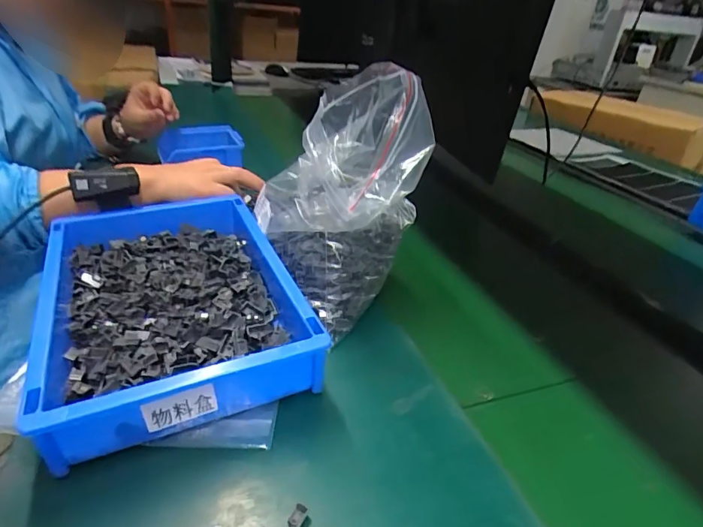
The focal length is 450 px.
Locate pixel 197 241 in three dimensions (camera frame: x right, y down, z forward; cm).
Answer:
(-18.3, -2.6, 53.8)

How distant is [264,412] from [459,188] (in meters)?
0.621

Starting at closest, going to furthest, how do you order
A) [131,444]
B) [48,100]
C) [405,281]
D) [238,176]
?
[131,444], [405,281], [238,176], [48,100]

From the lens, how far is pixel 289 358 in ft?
1.109

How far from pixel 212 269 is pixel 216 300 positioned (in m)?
0.064

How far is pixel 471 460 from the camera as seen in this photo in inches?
13.78

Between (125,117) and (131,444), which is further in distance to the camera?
(125,117)

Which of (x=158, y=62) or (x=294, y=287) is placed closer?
(x=294, y=287)

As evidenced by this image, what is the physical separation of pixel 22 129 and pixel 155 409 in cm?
52.6

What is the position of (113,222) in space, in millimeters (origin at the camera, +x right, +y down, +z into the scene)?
(-280, -48, 534)

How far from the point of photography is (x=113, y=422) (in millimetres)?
310

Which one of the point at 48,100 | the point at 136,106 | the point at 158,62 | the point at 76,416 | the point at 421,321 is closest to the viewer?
the point at 76,416

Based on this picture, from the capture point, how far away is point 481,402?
1.343 feet

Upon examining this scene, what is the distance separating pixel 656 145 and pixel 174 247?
1.379 meters

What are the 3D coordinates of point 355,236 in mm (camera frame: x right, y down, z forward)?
(4, -27, 458)

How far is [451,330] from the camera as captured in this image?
477 mm

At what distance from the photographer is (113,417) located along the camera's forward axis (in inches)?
12.14

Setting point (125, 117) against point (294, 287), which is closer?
point (294, 287)

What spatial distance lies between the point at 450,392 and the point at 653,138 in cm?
127.4

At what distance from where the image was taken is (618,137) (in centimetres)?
133.2

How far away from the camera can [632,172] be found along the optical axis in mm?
1063

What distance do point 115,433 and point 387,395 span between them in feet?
0.696

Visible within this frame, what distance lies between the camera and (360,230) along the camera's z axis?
45.6cm
